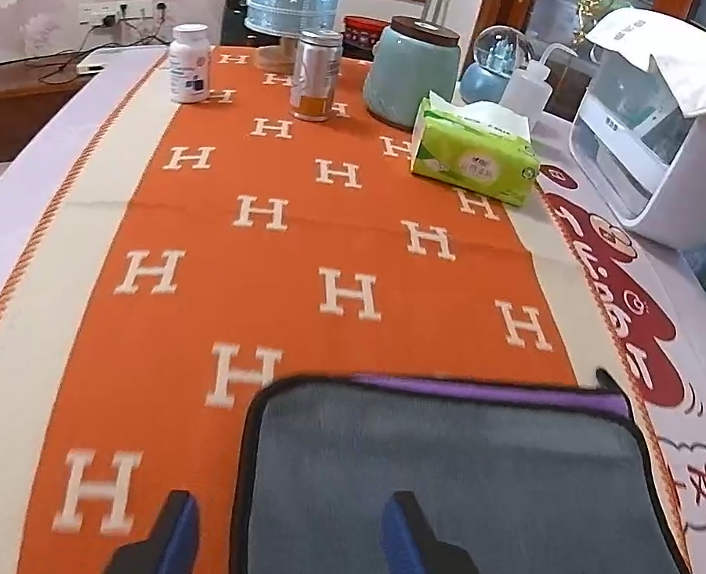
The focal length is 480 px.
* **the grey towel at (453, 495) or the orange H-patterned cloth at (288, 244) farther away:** The orange H-patterned cloth.
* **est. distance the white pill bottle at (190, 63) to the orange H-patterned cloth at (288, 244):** 31.4 cm.
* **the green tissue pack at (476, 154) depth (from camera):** 49.6 cm.
